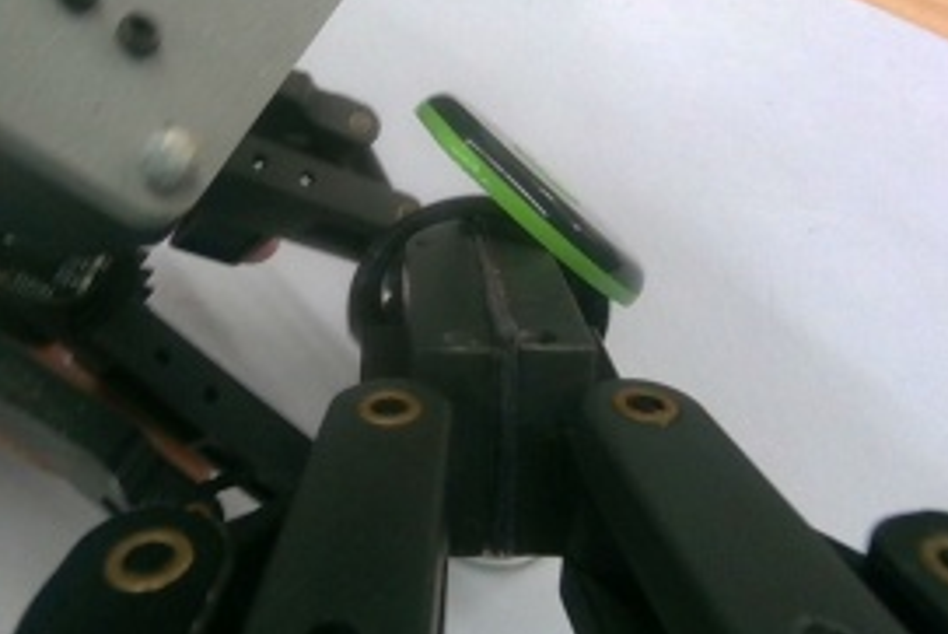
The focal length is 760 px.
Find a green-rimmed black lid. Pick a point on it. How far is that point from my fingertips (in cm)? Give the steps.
Where the fingertips would meet: pixel (461, 285), depth ~ 11.2 cm
Green-rimmed black lid: pixel (491, 162), depth ~ 12.0 cm
Ahead = object depth - fingertip depth = 12.0 - 11.2 = 0.8 cm
Right of the fingertips ~ 0.5 cm
Down from the fingertips ~ -1.9 cm
Total distance = sqrt(ahead**2 + right**2 + down**2) = sqrt(0.8**2 + 0.5**2 + (-1.9)**2) = 2.1 cm
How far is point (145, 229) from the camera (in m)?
0.060
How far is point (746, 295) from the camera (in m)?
0.226
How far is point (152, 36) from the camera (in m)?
0.062
